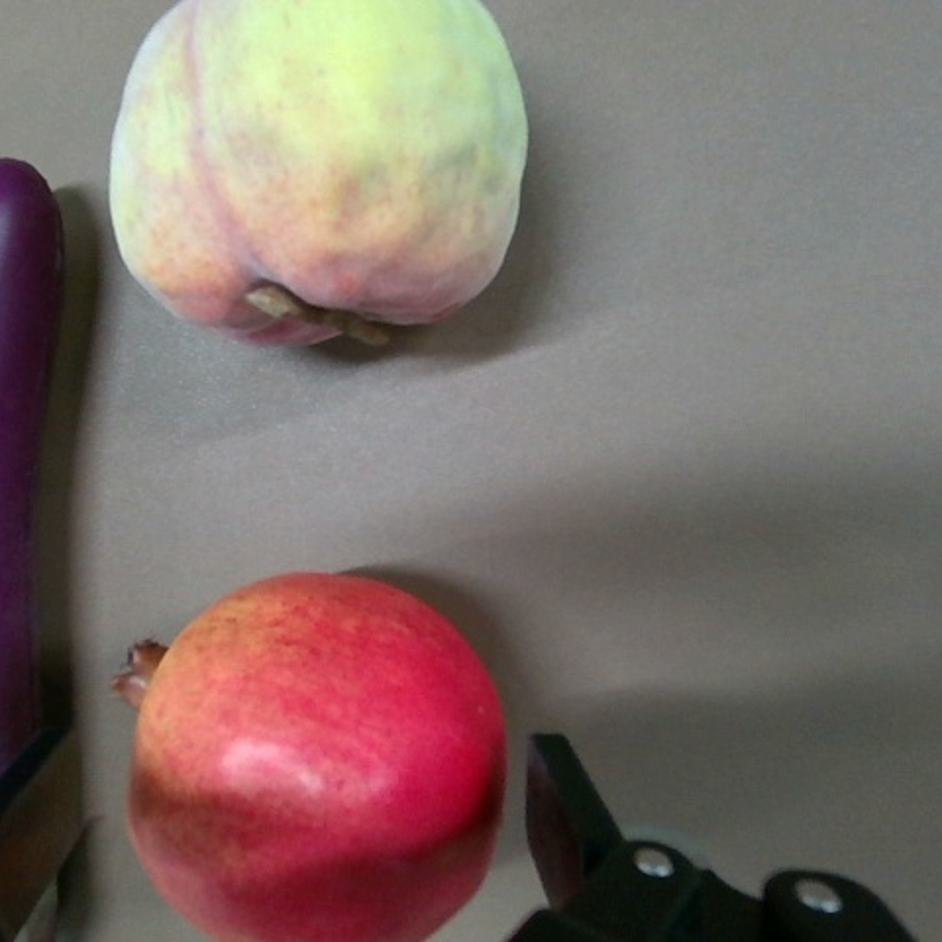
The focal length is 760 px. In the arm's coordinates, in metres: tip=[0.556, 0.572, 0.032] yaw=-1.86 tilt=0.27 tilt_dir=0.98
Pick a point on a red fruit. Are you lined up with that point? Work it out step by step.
Red fruit: pixel (316, 756)
Where the gripper would land: (310, 750)
Gap right in the picture ≈ 0.012 m
Gap up in the picture ≈ 0.014 m
Picture right, in the arm's axes = (cos(yaw), sin(yaw)) = (cos(-1.86), sin(-1.86)) = (-0.285, -0.958)
Picture up, in the arm's axes = (-sin(yaw), cos(yaw)) = (0.958, -0.285)
Move = gap right × picture right + gap up × picture up = 0.012 × (-0.285, -0.958) + 0.014 × (0.958, -0.285) = (0.010, -0.015) m
Target = tip + move = (0.556, 0.572) + (0.010, -0.015) = (0.566, 0.557) m
Distance to move = √(0.010² + (-0.015)²) = 0.018 m
Lined up (within 0.02 m)? 0.018 < 0.02, so yes
